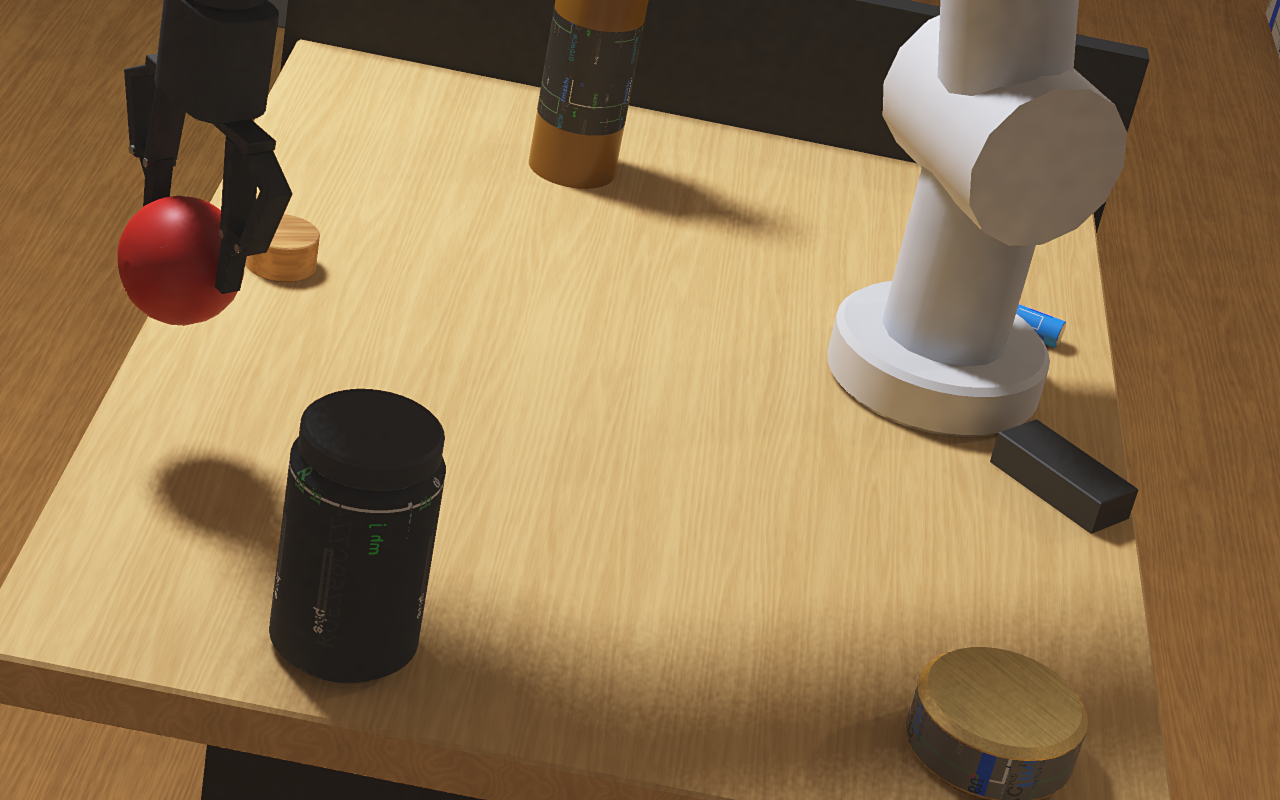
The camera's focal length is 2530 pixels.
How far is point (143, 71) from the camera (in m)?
1.293
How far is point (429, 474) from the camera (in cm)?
116.4
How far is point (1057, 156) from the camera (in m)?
1.422
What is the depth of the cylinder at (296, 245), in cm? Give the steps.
Physical span ≈ 4.4 cm
Endpoints: (267, 279), (313, 226)
Span in pixels = sqrt((313 - 267)^2 + (279 - 226)^2) = 70 px
Depth = focal length * physical span / span in pixels = 2530 * 4.4 / 70 = 159.0 cm
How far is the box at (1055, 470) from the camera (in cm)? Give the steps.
Physical span ≈ 8.8 cm
Endpoints: (1000, 432), (1126, 519)
Span in pixels = sqrt((1126 - 1000)^2 + (519 - 432)^2) = 153 px
Depth = focal length * physical span / span in pixels = 2530 * 8.8 / 153 = 145.5 cm
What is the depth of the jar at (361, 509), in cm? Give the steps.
Physical span ≈ 14.1 cm
Endpoints: (340, 682), (377, 390)
Span in pixels = sqrt((377 - 340)^2 + (682 - 390)^2) = 294 px
Depth = focal length * physical span / span in pixels = 2530 * 14.1 / 294 = 121.3 cm
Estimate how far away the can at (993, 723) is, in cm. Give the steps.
Physical span ≈ 8.3 cm
Endpoints: (913, 697), (1078, 752)
Span in pixels = sqrt((1078 - 913)^2 + (752 - 697)^2) = 174 px
Depth = focal length * physical span / span in pixels = 2530 * 8.3 / 174 = 120.7 cm
